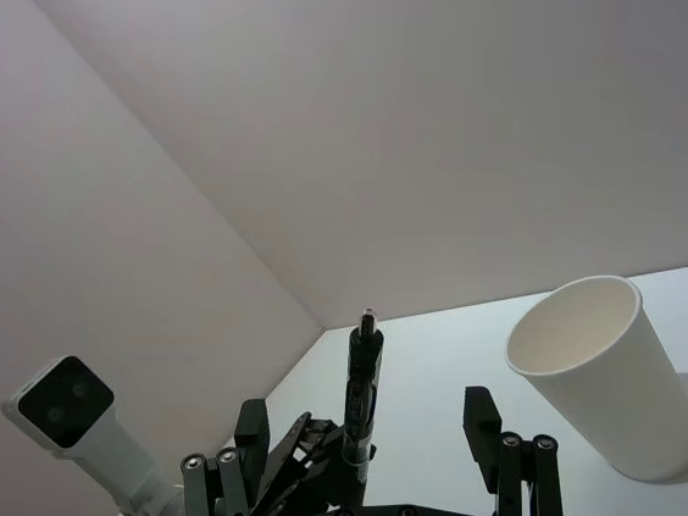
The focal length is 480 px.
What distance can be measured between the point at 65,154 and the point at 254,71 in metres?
0.389

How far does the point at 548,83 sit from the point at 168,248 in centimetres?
66.7

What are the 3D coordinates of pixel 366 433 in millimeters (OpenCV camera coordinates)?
(9, 69, 187)

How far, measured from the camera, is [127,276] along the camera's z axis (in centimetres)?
80.6

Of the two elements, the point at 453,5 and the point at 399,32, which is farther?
the point at 399,32

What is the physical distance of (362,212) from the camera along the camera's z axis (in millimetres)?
668

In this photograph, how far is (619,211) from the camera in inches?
17.27

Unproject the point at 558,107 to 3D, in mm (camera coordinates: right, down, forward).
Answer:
(184, -129, 409)

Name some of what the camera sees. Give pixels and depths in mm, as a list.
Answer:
- black pen (359, 376): 165 mm
- white paper cup (609, 383): 262 mm

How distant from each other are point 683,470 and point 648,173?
235mm

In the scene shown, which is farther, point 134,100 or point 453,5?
point 134,100

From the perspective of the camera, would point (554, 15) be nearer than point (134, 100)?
Yes

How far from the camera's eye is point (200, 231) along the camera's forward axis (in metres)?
0.881

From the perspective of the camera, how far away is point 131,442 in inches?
12.33

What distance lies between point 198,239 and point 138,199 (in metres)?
0.120

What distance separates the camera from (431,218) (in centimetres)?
59.5

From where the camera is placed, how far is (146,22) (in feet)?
2.171

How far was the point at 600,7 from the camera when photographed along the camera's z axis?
341mm
